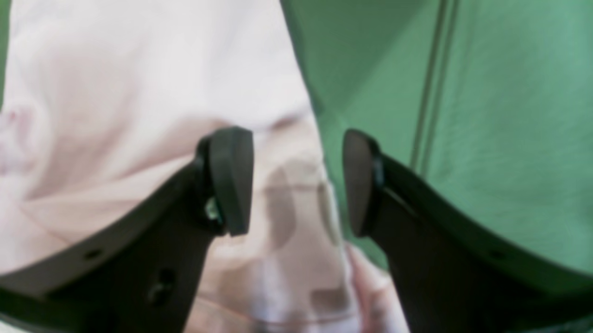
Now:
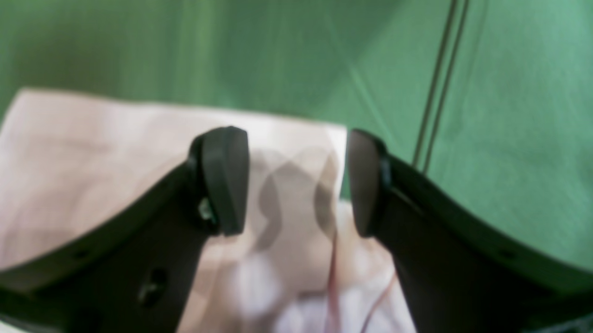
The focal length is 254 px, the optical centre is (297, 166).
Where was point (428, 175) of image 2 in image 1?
hidden
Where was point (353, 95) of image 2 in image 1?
[343, 141]
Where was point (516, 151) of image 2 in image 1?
[509, 190]
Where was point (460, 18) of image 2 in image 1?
[445, 62]
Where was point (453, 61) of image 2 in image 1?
[440, 104]
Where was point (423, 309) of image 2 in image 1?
on the gripper
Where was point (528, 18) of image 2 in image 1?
[515, 58]
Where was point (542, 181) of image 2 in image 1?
[539, 220]
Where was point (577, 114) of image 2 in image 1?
[573, 151]
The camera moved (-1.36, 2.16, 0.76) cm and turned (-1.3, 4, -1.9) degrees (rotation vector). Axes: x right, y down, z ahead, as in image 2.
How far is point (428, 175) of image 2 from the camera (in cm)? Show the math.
In image 1: hidden, so can't triangulate
Depth: about 13.6 cm
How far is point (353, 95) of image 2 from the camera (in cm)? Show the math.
In image 1: (343, 141)
Lens distortion: small
With the camera's turn undone = (343, 141) rotated by (1.3, -4, 1.9) degrees = (326, 137)
Disparity in y = 137 - 95 = 42 px
Pixels from centre = 137 - 166 = -29 px
Depth = (focal length * move down - pixels from centre * move ahead) / disparity = (254 * 2.16 - (-29) * 0.76) / 42 = (548.64 - (-22.04)) / 42 = 570.68 / 42 = 13.6 cm
